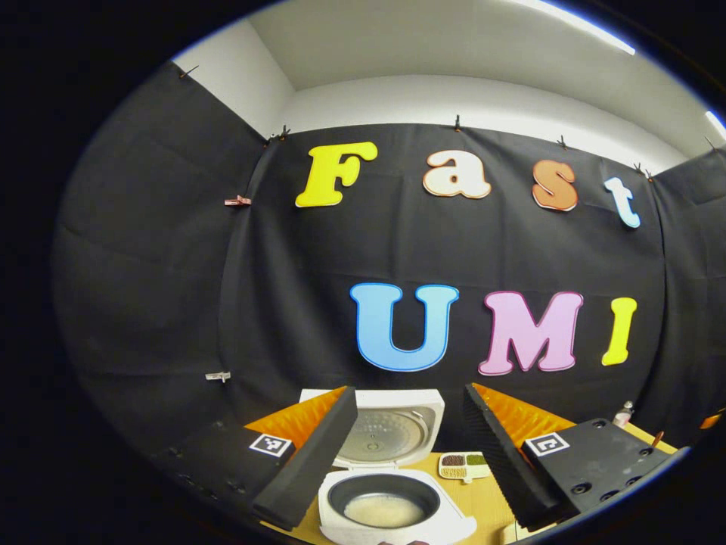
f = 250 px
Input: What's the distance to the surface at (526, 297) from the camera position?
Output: 61.4 cm
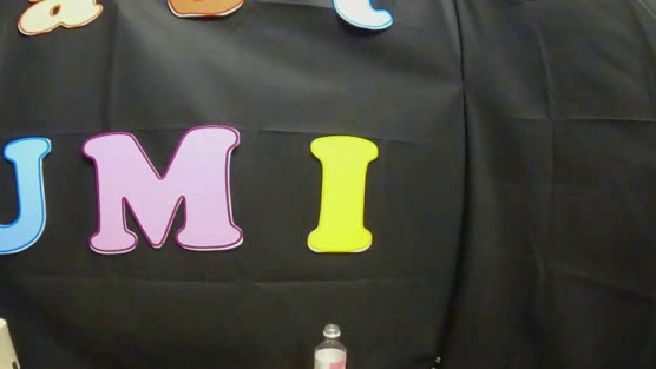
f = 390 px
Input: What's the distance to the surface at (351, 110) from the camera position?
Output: 88.3 cm
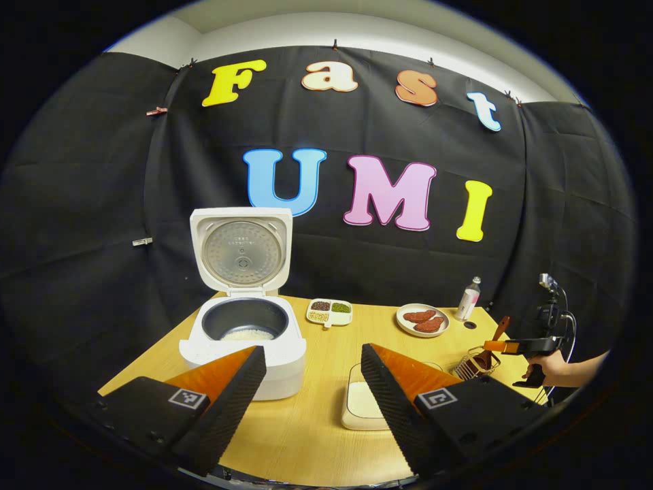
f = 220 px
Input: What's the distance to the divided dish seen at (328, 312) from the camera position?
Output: 74.4 cm
